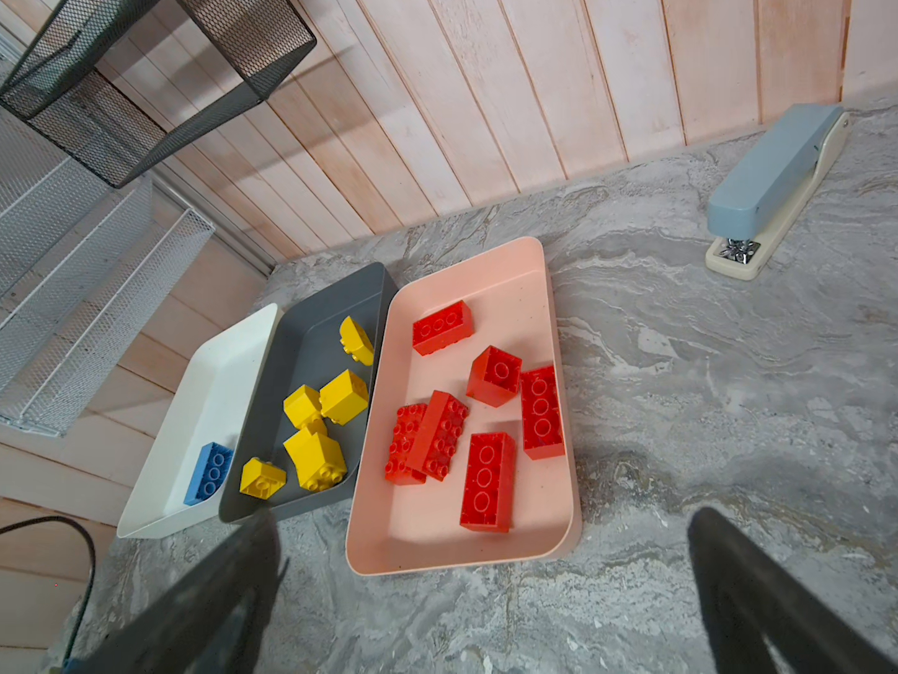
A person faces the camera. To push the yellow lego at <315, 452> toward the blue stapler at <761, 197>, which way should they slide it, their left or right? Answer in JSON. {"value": "left"}
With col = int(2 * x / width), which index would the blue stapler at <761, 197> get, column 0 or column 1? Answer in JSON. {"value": "column 1"}
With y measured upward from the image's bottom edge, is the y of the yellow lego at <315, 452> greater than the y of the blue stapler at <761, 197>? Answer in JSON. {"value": "no"}
